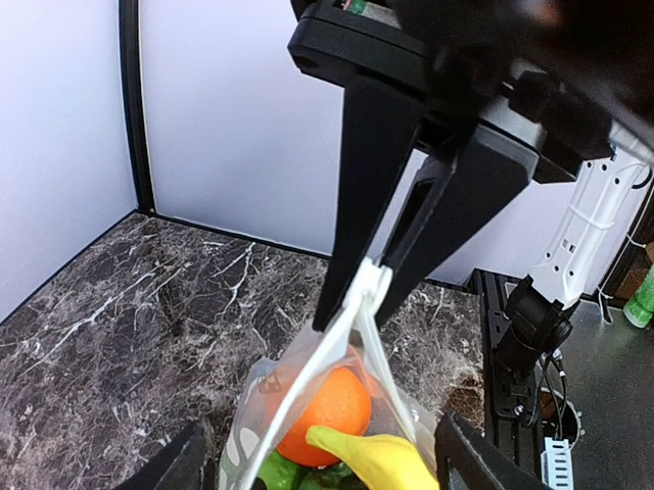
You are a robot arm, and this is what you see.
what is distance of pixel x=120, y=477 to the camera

roughly 26.9 centimeters

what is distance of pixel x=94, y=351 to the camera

roughly 39.3 centimeters

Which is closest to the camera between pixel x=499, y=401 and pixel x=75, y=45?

pixel x=499, y=401

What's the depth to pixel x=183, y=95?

roughly 59.1 centimeters

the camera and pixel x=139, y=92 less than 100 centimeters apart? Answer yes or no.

yes

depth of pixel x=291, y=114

roughly 56.4 centimeters

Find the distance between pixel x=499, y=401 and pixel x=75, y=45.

roughly 85.5 centimeters

